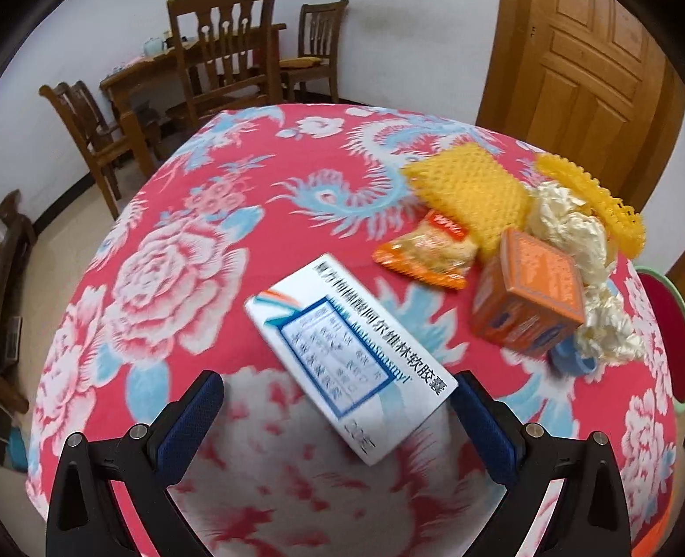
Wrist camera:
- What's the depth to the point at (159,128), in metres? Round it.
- Around 0.92 m
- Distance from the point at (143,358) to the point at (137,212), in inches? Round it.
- Around 6 in
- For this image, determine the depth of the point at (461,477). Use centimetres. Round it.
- Around 9 cm
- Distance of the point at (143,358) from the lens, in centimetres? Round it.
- Around 12 cm
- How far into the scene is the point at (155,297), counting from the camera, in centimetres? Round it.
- Around 14 cm
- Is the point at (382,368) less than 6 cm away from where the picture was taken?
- No
